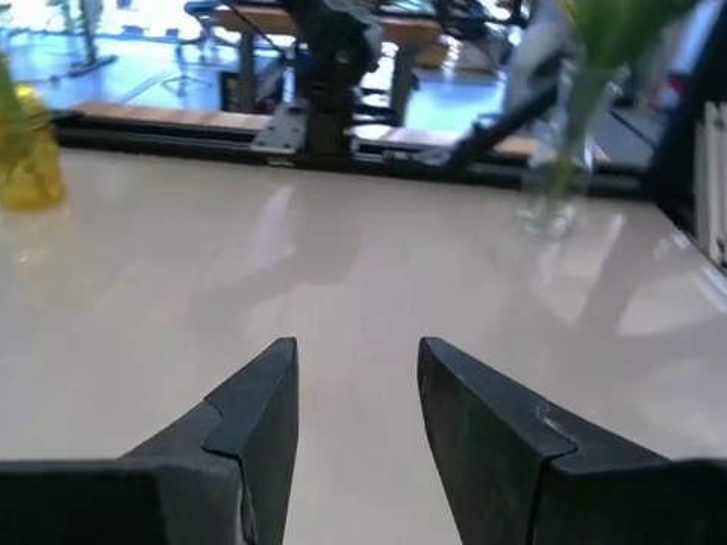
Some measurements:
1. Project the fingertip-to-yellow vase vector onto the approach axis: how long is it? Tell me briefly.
I'd say 33.8 centimetres.
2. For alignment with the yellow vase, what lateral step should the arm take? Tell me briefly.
27.0 centimetres to the left, more or less.
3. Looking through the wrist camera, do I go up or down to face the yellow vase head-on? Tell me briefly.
Camera frame says up.
